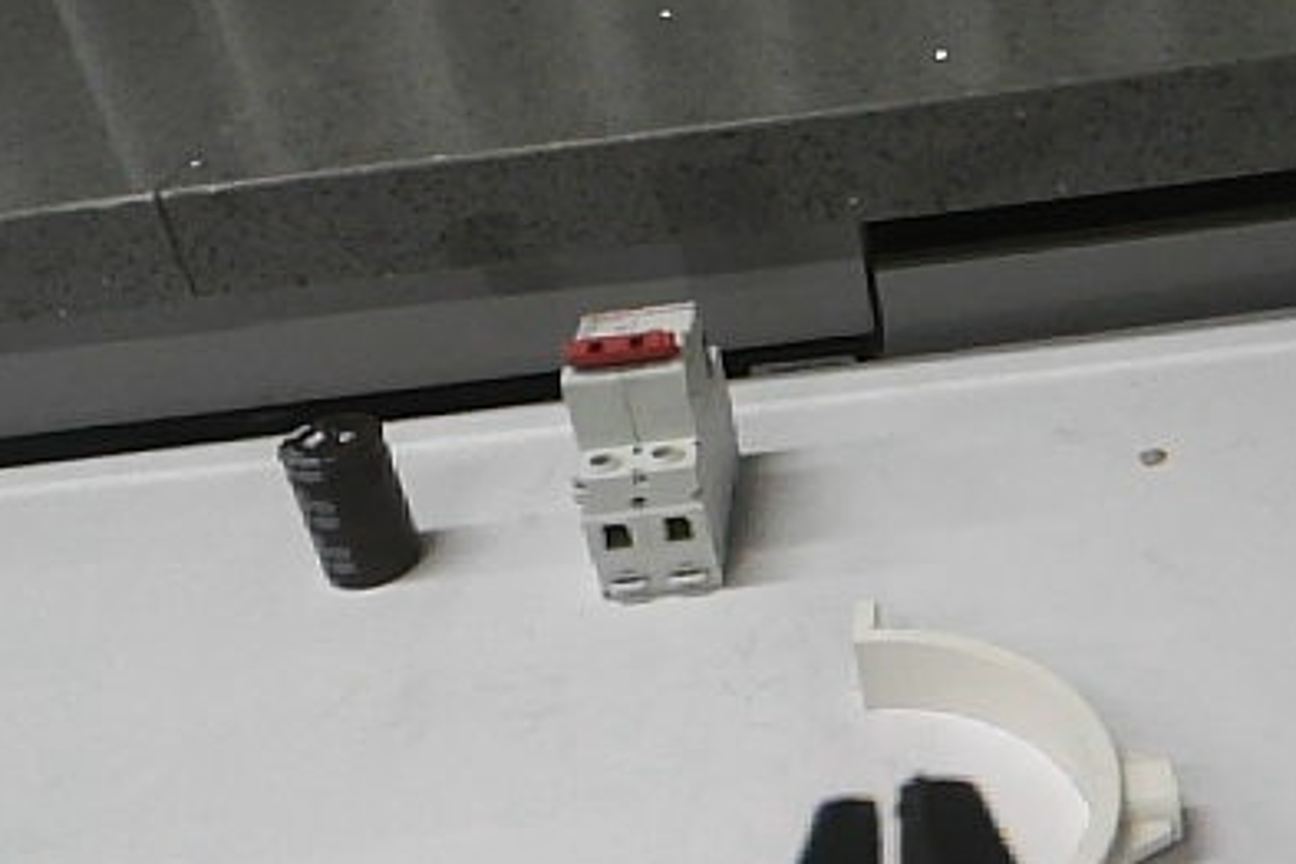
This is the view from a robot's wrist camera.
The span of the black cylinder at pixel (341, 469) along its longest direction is 5.2 centimeters.
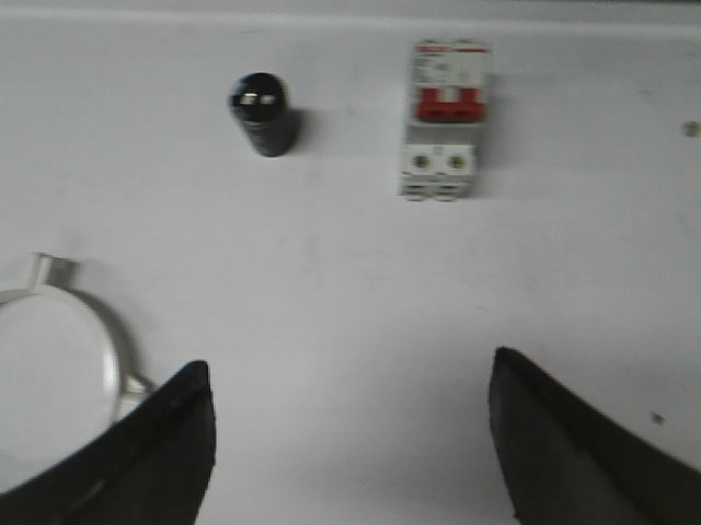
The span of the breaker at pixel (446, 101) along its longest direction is 8.5 centimeters.
